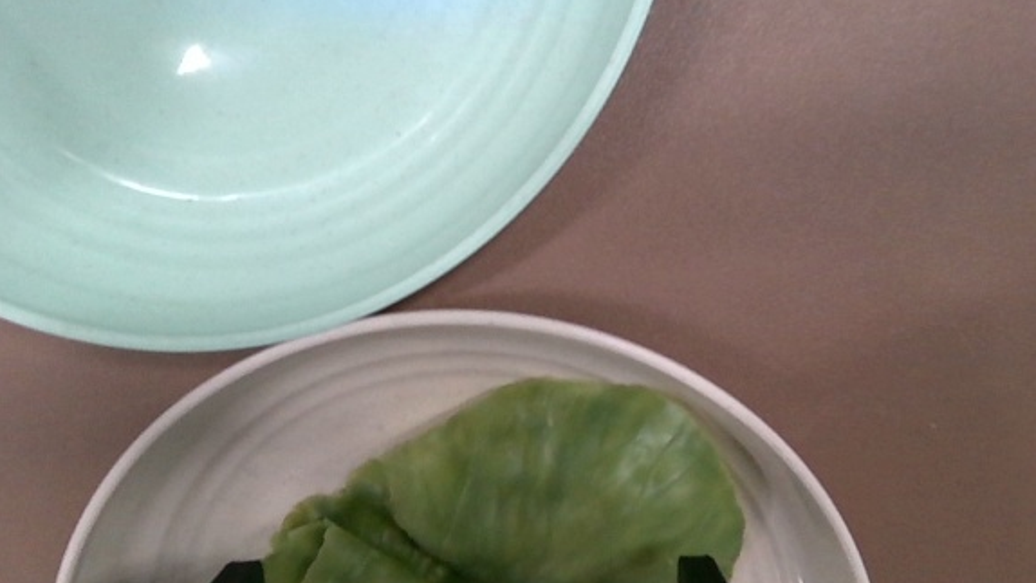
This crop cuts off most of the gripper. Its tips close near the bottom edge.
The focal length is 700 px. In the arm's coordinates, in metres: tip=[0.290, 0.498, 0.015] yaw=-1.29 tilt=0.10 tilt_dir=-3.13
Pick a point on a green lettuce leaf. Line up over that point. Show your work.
Green lettuce leaf: pixel (517, 545)
Going straight down, the gripper lands at: (474, 567)
Gap right in the picture ≈ 0.010 m
Gap up in the picture ≈ 0.011 m
Picture right, in the arm's axes = (cos(yaw), sin(yaw)) = (cos(-1.29), sin(-1.29)) = (0.277, -0.961)
Picture up, in the arm's axes = (-sin(yaw), cos(yaw)) = (0.961, 0.277)
Move = gap right × picture right + gap up × picture up = 0.010 × (0.277, -0.961) + 0.011 × (0.961, 0.277) = (0.013, -0.007) m
Target = tip + move = (0.290, 0.498) + (0.013, -0.007) = (0.303, 0.491) m
Length of the move = √(0.013² + (-0.007)²) = 0.015 m
Lined up already (within 0.02 m)? 0.015 < 0.02, so yes
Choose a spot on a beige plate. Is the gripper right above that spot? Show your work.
Beige plate: pixel (212, 473)
Going straight down, the gripper lands at: (474, 567)
Gap right in the picture ≈ -0.061 m
Gap up in the picture ≈ 0.022 m
Picture right, in the arm's axes = (cos(yaw), sin(yaw)) = (cos(-1.29), sin(-1.29)) = (0.277, -0.961)
Picture up, in the arm's axes = (-sin(yaw), cos(yaw)) = (0.961, 0.277)
Move = gap right × picture right + gap up × picture up = -0.061 × (0.277, -0.961) + 0.022 × (0.961, 0.277) = (0.004, 0.065) m
Target = tip + move = (0.290, 0.498) + (0.004, 0.065) = (0.294, 0.563) m
Length of the move = √(0.004² + 0.065²) = 0.065 m
Lined up (within 0.02 m)? 0.065 ≥ 0.02, so no
